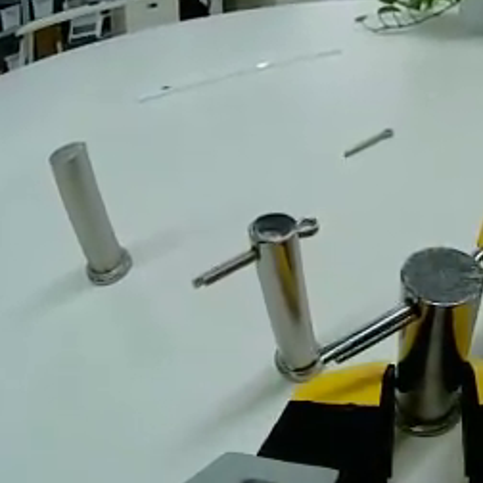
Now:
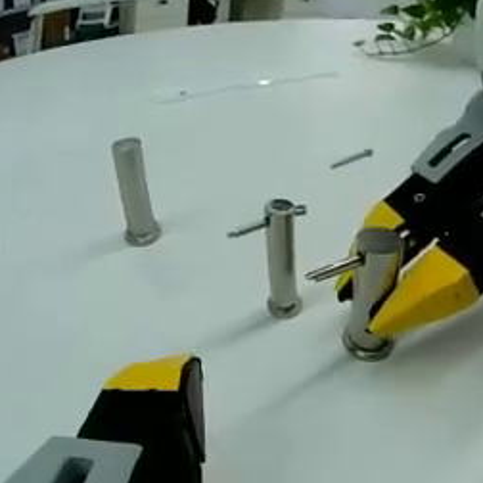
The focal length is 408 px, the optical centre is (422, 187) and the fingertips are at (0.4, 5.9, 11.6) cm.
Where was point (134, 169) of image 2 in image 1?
[81, 182]
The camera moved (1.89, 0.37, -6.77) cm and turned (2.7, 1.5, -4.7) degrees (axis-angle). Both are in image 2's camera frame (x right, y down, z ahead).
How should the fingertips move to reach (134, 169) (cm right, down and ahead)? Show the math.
Match in image 1: (81, 182)
Lens distortion: too large to triangulate
Depth ≈ 19.3 cm
Right of the camera ≈ -16.7 cm
Down from the camera ≈ -1.0 cm
Offset = (right, down, depth) - fingertips = (-16.7, -1.0, 19.3) - (0.4, 5.9, 11.6) = (-17.1, -6.9, 7.7) cm
If I closed now, would that point be between the fingertips? no
